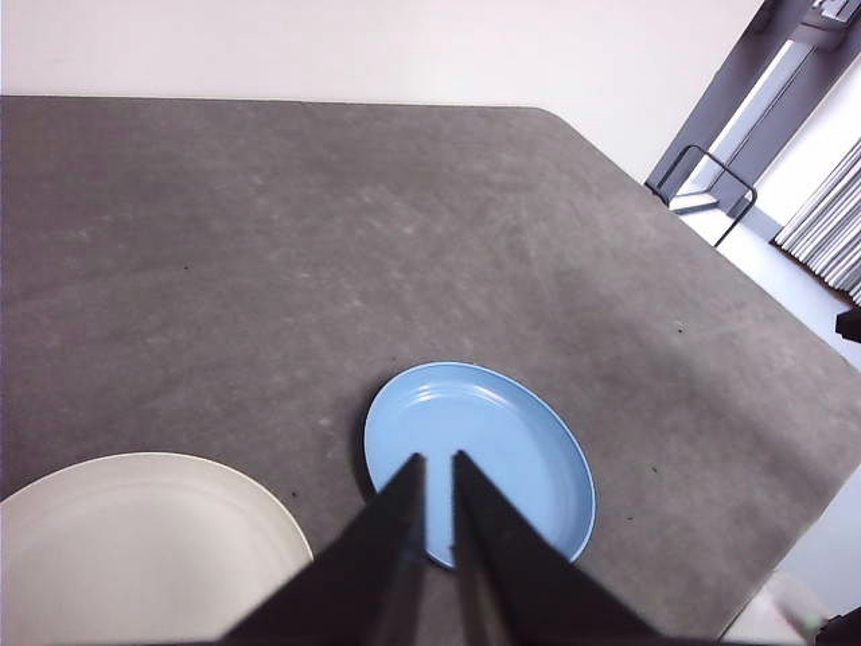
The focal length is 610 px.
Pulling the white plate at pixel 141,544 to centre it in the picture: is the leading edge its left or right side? right
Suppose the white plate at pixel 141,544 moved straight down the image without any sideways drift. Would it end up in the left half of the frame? yes
